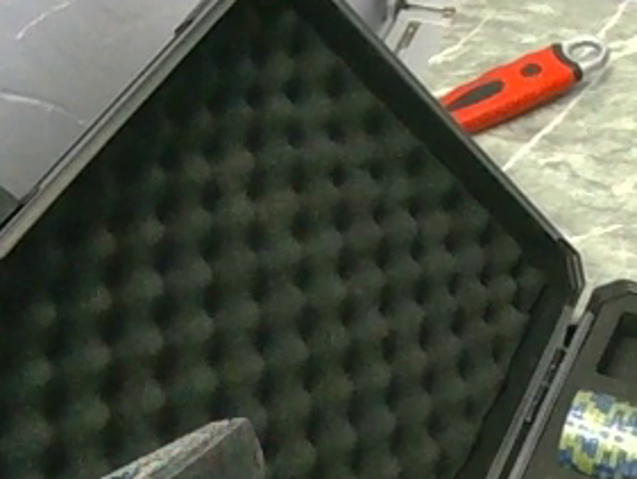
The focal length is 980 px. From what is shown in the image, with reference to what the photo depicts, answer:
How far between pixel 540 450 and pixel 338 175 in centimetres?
14.8

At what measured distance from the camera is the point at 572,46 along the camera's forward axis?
640 mm

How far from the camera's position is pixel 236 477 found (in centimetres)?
14.8

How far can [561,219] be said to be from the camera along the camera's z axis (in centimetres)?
56.9

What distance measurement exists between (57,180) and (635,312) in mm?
262

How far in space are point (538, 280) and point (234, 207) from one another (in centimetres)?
15.8

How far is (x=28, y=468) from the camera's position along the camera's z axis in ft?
1.131

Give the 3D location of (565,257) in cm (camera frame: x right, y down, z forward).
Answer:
(12.0, 0.8, 46.8)

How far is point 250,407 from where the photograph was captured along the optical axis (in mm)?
389

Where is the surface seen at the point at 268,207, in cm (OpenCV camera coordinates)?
(-1.7, -1.2, 41.7)

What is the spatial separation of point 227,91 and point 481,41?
31.8 centimetres

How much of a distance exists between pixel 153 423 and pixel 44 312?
53mm

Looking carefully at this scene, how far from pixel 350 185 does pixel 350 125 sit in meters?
0.026

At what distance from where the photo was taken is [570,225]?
1.851 ft

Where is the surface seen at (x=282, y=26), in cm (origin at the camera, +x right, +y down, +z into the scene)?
(-1.2, -8.8, 43.4)

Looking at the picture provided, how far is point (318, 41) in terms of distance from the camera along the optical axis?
442mm

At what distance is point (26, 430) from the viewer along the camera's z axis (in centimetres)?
34.6

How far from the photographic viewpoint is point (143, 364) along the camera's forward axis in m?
0.373
